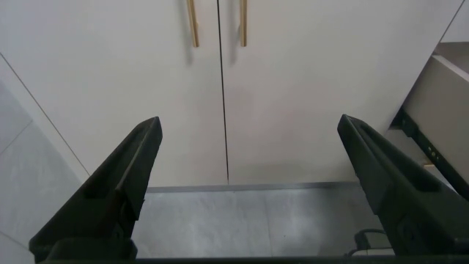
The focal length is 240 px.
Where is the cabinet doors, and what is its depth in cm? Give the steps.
Location: (219, 87)
Opposite edges: (32, 93), (222, 93)
Apparent size = 222 − 32 = 190 px
Physical size ≈ 35.9 cm
Distance from the camera = focal length × physical size ÷ apparent size = 240 × 35.9 ÷ 190 = 45.3 cm
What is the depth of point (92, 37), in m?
0.38
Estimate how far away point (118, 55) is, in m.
0.40
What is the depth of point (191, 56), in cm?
40.2
